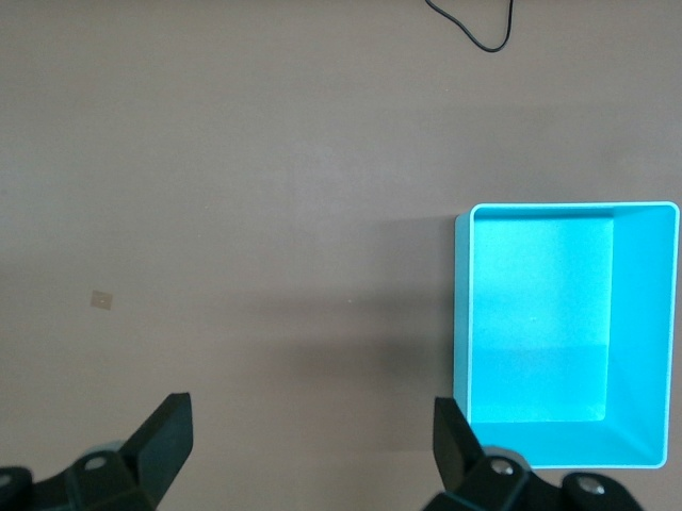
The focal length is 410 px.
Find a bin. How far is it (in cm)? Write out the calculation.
Location: (640, 330)
Edges: (563, 468), (567, 205)
Size in pixels = √((567 - 563)² + (468 - 205)²) = 263 px
Real size ≈ 33.0 cm
Depth = focal length · real size / size in pixels = 410 · 33.0 / 263 = 51.4 cm
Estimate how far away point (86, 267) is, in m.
0.58
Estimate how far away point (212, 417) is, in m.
0.60
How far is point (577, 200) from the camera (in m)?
0.57
